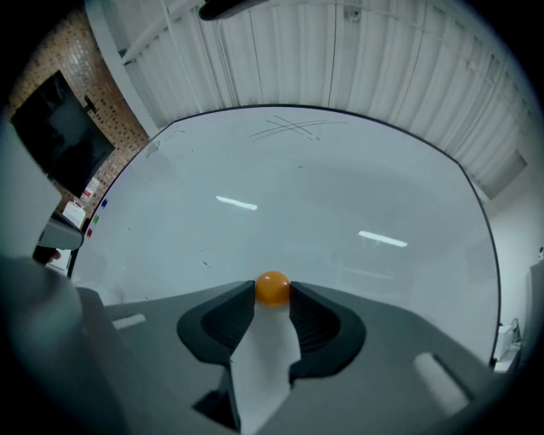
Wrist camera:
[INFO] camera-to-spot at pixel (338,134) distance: 223 mm
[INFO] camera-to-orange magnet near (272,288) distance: 104 mm
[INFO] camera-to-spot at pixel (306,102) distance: 1263 mm
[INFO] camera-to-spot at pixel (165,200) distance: 178 mm
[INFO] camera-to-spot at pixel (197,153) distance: 238 mm
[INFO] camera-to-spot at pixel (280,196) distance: 155 mm
